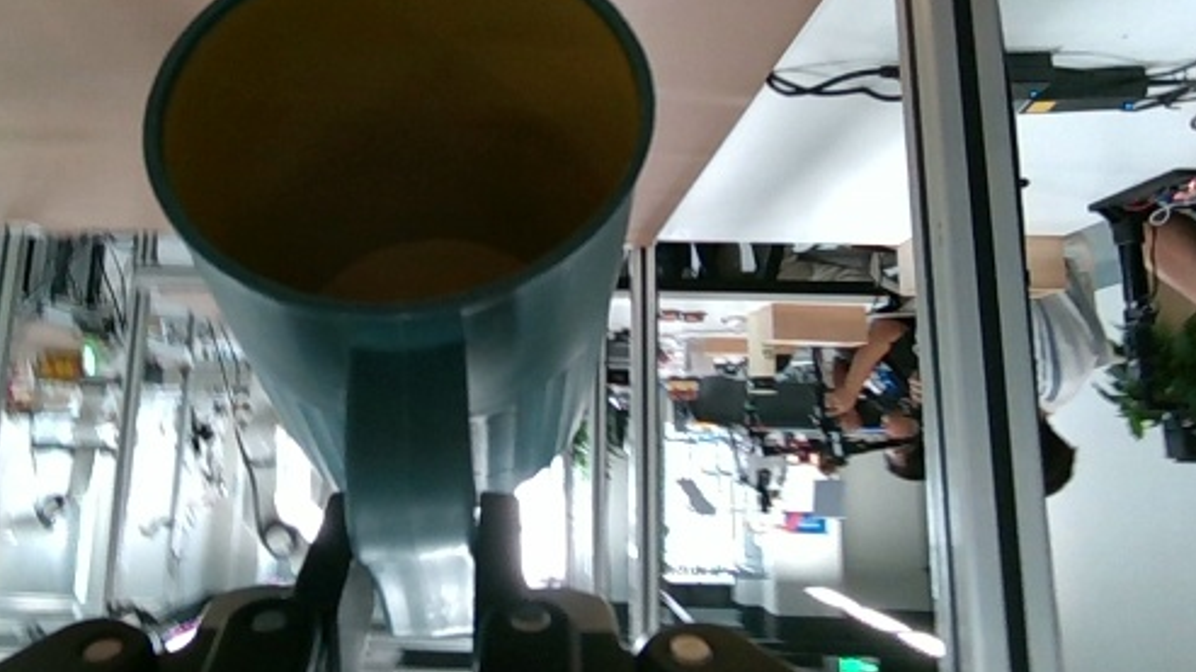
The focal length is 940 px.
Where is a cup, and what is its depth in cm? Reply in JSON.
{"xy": [401, 192], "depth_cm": 20.7}
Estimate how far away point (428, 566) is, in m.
0.133
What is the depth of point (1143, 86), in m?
0.931
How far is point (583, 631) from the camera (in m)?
0.122
